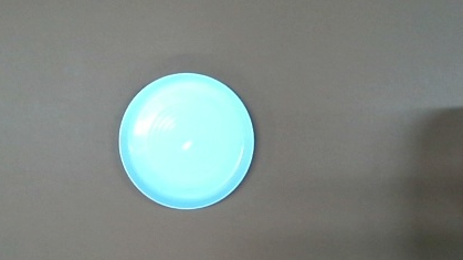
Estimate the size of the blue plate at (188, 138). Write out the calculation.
True span ≈ 18.5 cm
Edges: (186, 73), (186, 208)
Apparent span = 208 − 73 = 135 px
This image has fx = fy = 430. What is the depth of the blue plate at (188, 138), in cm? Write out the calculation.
Depth = focal length × true span / apparent span = 430 × 18.5 / 135 = 58.9 cm
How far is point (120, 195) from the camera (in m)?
0.614
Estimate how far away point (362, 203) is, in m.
0.601
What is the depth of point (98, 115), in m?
0.606
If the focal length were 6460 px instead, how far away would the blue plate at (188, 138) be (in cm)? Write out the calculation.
Depth = focal length × true span / apparent span = 6460 × 18.5 / 135 = 885.3 cm
